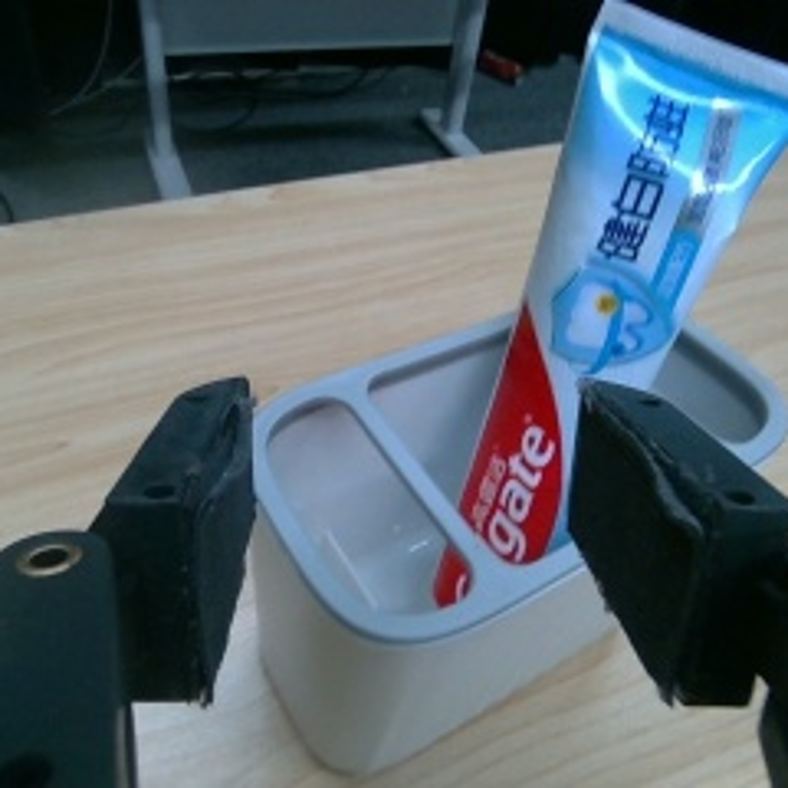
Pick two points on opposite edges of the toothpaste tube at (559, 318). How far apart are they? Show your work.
Physical size ≈ 13.7 cm
Endpoints: (464, 488), (717, 42)
Size in the image = √((717 − 464)² + (488 − 42)²) = 513 px
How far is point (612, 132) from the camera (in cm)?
17.3
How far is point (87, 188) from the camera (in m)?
1.558
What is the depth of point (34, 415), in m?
0.322
